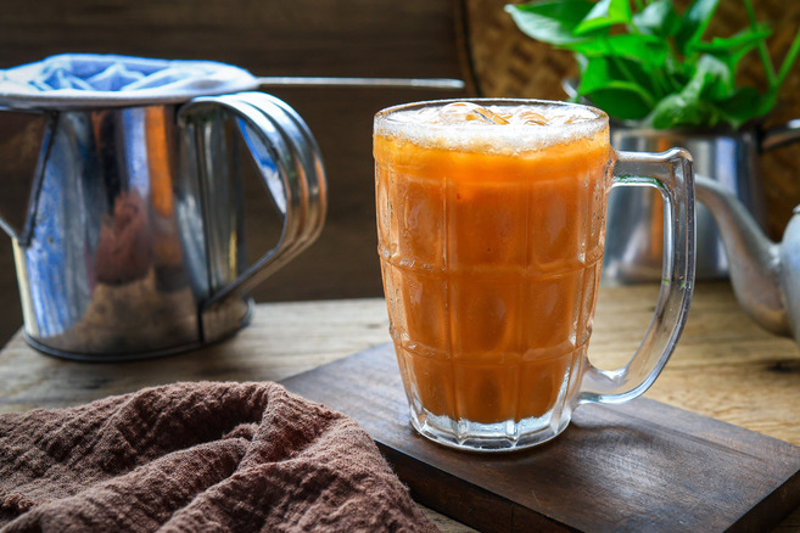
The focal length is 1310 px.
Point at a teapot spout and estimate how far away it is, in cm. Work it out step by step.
Location: (748, 257)
Opposite edges: (709, 178), (785, 336)
Apparent size = sqrt((785 - 709)**2 + (336 - 178)**2) = 175 px
Actual size ~ 8.4 cm
Depth = focal length * actual size / apparent size = 1310 * 8.4 / 175 = 62.9 cm
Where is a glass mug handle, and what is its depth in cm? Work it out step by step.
Location: (673, 275)
Opposite edges: (630, 399), (676, 149)
Apparent size = sqrt((676 - 630)**2 + (399 - 149)**2) = 254 px
Actual size ~ 10.7 cm
Depth = focal length * actual size / apparent size = 1310 * 10.7 / 254 = 55.2 cm
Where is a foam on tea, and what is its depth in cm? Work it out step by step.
Location: (493, 127)
Opposite edges: (376, 127), (605, 124)
Apparent size = sqrt((605 - 376)**2 + (127 - 124)**2) = 229 px
Actual size ~ 8.8 cm
Depth = focal length * actual size / apparent size = 1310 * 8.8 / 229 = 50.3 cm
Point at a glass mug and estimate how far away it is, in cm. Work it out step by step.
Location: (514, 262)
Opposite edges: (509, 101), (519, 447)
Apparent size = sqrt((519 - 509)**2 + (447 - 101)**2) = 346 px
Actual size ~ 13.8 cm
Depth = focal length * actual size / apparent size = 1310 * 13.8 / 346 = 52.2 cm
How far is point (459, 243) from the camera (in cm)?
50.6
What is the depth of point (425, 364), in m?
0.536
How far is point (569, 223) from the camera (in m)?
0.513
